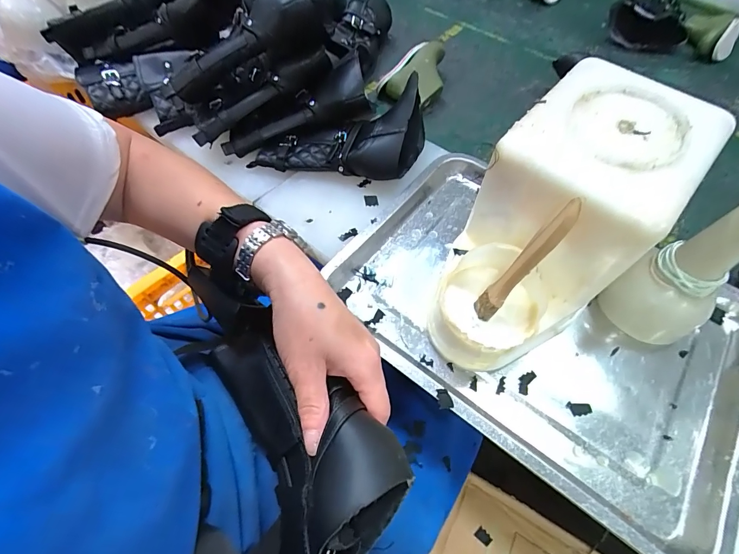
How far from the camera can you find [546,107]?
29.3cm

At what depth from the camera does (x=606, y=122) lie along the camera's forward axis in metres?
0.28

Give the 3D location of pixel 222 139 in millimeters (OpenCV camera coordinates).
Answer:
(-186, -175, 470)

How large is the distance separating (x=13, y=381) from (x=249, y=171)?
0.39m

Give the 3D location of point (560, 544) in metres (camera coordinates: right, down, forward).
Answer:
(0.206, 0.288, 0.398)

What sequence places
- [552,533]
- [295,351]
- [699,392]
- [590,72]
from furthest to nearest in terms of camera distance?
[552,533], [699,392], [590,72], [295,351]

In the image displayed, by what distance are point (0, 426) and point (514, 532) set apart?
17.84 inches

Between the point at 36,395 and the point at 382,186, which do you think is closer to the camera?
the point at 36,395

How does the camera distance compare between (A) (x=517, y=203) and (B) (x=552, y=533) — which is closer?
(A) (x=517, y=203)

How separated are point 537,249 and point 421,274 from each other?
0.15 meters

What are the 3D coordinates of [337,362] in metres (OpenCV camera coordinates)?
(-0.020, 0.055, 0.236)

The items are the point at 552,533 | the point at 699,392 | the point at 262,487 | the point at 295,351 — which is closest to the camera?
the point at 295,351

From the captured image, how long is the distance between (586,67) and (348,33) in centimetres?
48.3

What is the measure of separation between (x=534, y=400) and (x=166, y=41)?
0.64 meters

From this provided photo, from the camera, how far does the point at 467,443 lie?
1.372ft

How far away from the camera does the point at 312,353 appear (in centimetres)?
23.4

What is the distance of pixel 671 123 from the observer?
27.7 cm

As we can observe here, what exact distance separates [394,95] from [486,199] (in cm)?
36.9

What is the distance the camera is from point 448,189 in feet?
1.58

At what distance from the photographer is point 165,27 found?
0.50 meters

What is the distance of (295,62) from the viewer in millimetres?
456

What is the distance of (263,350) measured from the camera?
0.30 metres

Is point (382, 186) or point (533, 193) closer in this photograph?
point (533, 193)
